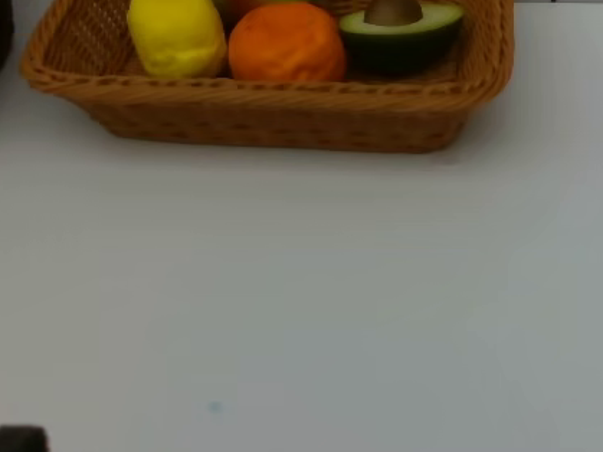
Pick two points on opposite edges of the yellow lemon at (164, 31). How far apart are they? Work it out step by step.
Actual size ≈ 5.6 cm
Edges: (133, 38), (221, 20)
Size in pixels = √((221 − 133)² + (38 − 20)²) = 90 px
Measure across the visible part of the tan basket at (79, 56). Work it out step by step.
Actual size ≈ 29.5 cm
Edges: (35, 30), (513, 41)
Size in pixels = √((513 − 35)² + (41 − 30)²) = 478 px
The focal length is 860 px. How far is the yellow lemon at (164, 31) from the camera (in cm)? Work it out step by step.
Depth = focal length × actual size ÷ size in pixels = 860 × 5.6 ÷ 90 = 53.5 cm
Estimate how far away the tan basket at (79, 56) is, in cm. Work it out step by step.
Depth = focal length × actual size ÷ size in pixels = 860 × 29.5 ÷ 478 = 53.1 cm
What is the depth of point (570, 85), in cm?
60.5
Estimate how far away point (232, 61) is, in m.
0.549
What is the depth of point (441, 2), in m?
0.631
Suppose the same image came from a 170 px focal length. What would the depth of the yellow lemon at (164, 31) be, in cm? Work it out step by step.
Depth = focal length × actual size ÷ size in pixels = 170 × 5.6 ÷ 90 = 10.6 cm
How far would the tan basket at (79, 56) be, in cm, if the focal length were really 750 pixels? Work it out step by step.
Depth = focal length × actual size ÷ size in pixels = 750 × 29.5 ÷ 478 = 46.3 cm
